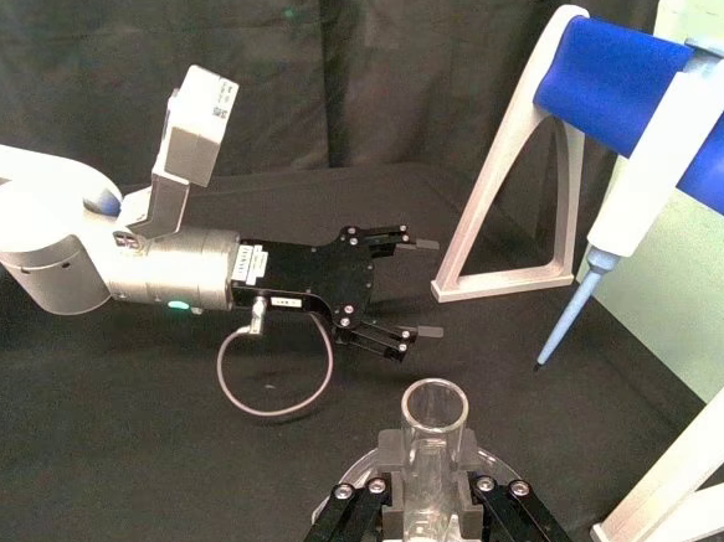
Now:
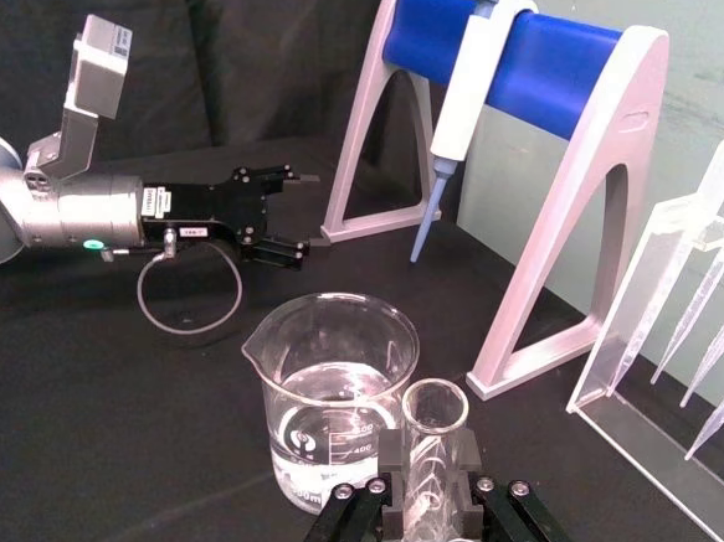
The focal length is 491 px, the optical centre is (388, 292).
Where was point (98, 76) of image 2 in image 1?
[190, 143]
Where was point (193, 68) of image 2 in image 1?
[319, 86]
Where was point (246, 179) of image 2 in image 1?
[354, 241]
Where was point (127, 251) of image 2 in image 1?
[214, 309]
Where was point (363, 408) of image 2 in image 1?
out of view
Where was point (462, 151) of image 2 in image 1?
[631, 248]
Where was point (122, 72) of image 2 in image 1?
[217, 138]
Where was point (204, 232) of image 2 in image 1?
[297, 303]
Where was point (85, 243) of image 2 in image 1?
[169, 303]
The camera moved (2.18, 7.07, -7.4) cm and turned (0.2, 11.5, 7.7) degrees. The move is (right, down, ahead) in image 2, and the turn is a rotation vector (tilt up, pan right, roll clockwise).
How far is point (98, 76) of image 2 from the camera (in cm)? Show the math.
Same point in image 1: (190, 143)
Lens distortion: small
With the camera's turn undone = (190, 143) rotated by (-0.2, -11.5, -7.7) degrees = (43, 166)
Disparity in y = 166 − 76 = 90 px
Pixels from centre = 166 − 292 = -126 px
Depth = (focal length × move down − pixels from centre × move ahead) ÷ disparity = (491 × 7.07 − (-126) × (-7.4)) ÷ 90 = (3471.37 − 932.4) ÷ 90 = 2538.97 ÷ 90 = 28.2 cm
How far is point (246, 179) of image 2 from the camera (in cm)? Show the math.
Same point in image 1: (354, 241)
Lens distortion: small
With the camera's turn undone = (354, 241) rotated by (-0.2, -11.5, -7.7) degrees = (246, 253)
Disparity in y = 253 − 179 = 74 px
Pixels from centre = 253 − 292 = -39 px
Depth = (focal length × move down − pixels from centre × move ahead) ÷ disparity = (491 × 7.07 − (-39) × (-7.4)) ÷ 74 = (3471.37 − 288.6) ÷ 74 = 3182.77 ÷ 74 = 43.0 cm
